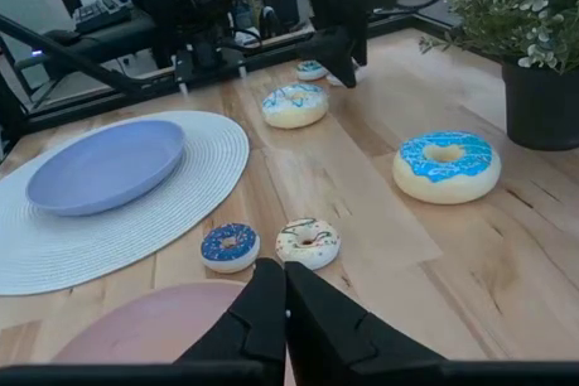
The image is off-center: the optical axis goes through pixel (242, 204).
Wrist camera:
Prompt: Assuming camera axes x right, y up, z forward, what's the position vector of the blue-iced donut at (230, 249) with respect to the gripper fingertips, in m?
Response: (-0.021, -0.016, 0.215)

